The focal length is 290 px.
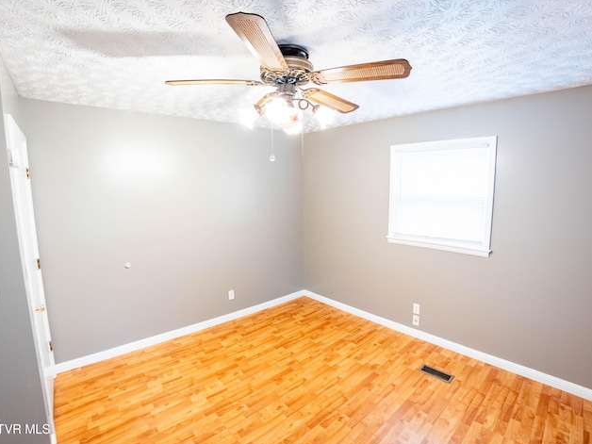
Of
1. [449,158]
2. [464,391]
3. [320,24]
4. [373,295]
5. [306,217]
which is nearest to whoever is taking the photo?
[320,24]

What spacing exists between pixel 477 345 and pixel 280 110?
2877 mm

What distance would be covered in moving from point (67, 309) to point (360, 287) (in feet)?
10.3

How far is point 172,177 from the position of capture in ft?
10.3

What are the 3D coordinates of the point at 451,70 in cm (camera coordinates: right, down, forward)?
(100, -98, 188)

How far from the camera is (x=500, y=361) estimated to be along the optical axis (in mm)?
2681

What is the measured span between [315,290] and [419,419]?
240cm

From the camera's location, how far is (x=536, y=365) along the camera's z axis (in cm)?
249

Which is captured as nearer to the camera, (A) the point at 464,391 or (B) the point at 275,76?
(B) the point at 275,76

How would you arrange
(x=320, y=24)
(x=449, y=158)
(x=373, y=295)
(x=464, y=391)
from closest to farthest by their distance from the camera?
(x=320, y=24)
(x=464, y=391)
(x=449, y=158)
(x=373, y=295)

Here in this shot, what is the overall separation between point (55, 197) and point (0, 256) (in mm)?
1159

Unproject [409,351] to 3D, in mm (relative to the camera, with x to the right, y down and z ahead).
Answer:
(1169, 1330, 2984)

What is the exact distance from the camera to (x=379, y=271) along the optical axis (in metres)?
3.54

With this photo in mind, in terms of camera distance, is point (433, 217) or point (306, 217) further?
point (306, 217)

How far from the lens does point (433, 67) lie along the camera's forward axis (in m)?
1.84

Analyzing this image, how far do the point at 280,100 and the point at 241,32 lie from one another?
54 cm

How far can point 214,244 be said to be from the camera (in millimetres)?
3521

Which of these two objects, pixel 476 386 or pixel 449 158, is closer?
pixel 476 386

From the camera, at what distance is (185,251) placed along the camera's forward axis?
3.30 metres

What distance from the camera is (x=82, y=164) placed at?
267 centimetres

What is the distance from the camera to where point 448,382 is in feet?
8.20

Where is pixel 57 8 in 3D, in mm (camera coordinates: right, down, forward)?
(-979, -872, 1199)

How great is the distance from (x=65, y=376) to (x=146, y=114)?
2559 millimetres
